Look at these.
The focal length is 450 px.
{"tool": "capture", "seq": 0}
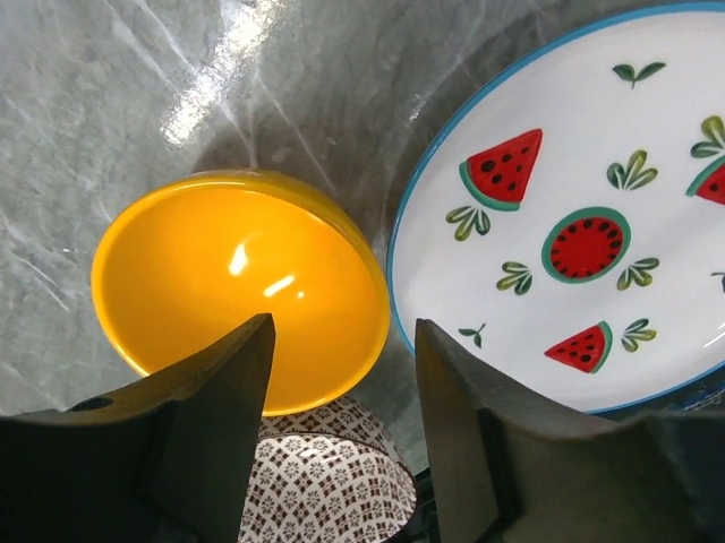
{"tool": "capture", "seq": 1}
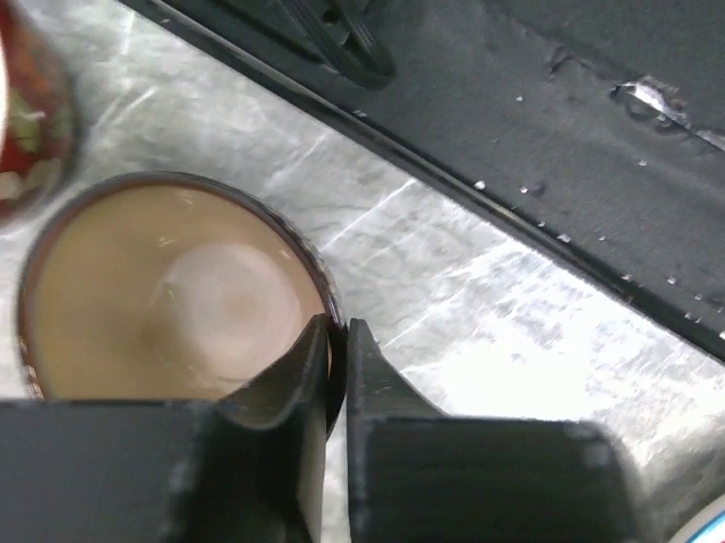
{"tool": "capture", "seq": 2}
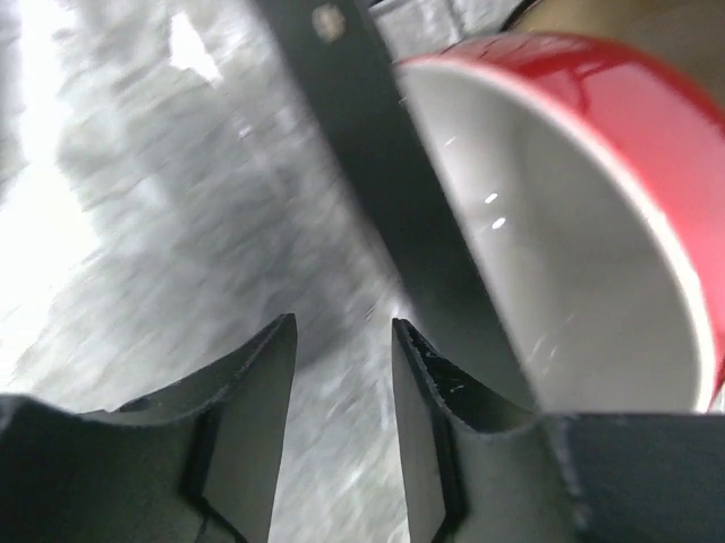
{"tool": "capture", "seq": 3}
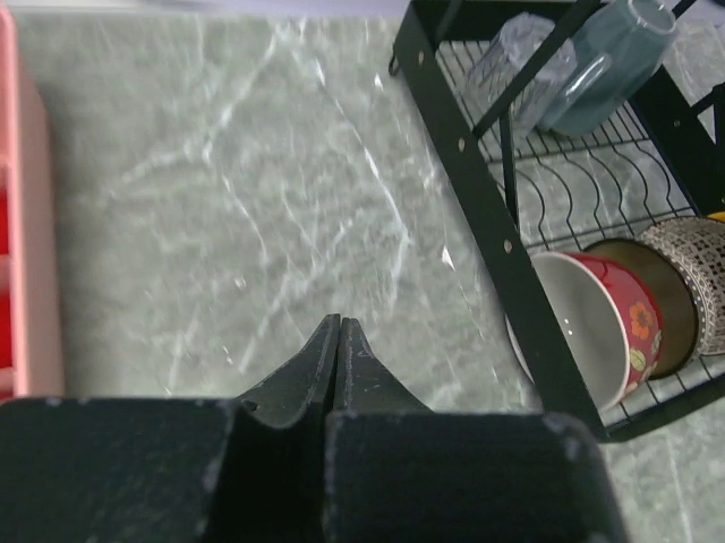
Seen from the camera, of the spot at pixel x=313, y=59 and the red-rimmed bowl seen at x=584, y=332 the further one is the spot at pixel x=313, y=59.
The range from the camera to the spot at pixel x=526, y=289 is 33 centimetres.
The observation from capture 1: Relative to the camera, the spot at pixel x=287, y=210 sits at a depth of 19 centimetres.
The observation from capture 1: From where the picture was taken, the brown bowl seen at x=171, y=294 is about 18 centimetres away.
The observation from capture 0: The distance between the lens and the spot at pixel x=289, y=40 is 17 centimetres.
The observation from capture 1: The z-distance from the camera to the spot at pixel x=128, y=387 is 17 centimetres.
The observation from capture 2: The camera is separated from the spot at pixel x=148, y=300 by 15 centimetres.
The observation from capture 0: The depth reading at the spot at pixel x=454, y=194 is 19 centimetres.
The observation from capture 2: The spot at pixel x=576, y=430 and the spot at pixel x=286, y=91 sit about 15 centimetres from each other.
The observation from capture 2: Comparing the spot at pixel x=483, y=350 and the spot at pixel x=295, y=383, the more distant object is the spot at pixel x=295, y=383.
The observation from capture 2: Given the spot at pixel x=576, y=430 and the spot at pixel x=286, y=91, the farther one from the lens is the spot at pixel x=286, y=91.
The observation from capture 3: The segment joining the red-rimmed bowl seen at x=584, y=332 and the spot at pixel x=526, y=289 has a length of 5 centimetres.
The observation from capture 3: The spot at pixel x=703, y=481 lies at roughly 38 centimetres from the camera.
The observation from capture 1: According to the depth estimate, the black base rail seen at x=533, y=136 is 18 centimetres from the camera.
